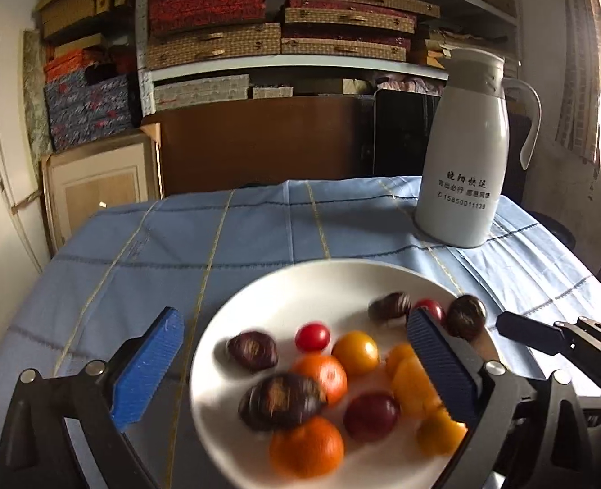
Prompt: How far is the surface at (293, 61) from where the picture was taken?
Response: 90.0cm

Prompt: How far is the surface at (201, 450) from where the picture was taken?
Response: 15.9cm

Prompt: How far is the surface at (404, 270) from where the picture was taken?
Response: 28.5cm

